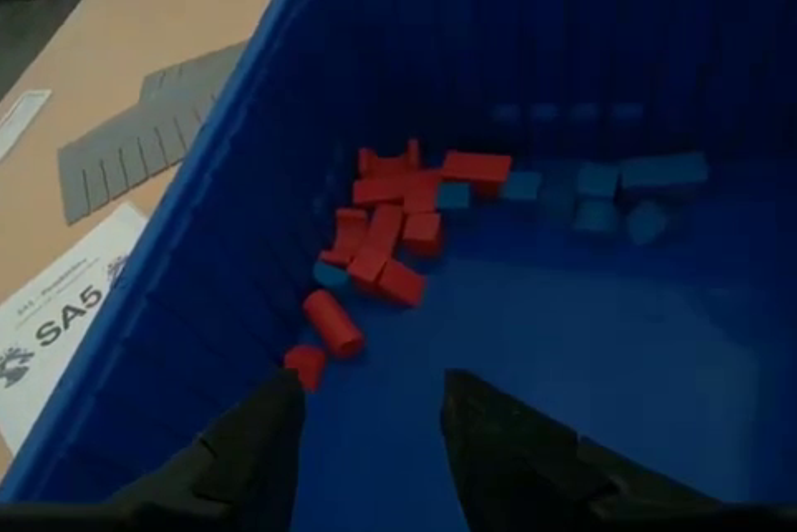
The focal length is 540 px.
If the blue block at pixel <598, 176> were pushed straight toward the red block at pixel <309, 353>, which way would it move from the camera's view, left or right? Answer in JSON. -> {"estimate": "left"}
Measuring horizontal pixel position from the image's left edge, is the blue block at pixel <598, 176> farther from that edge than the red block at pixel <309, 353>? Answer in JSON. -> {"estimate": "yes"}
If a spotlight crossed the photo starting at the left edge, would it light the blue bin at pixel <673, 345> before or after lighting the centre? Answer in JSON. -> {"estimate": "after"}
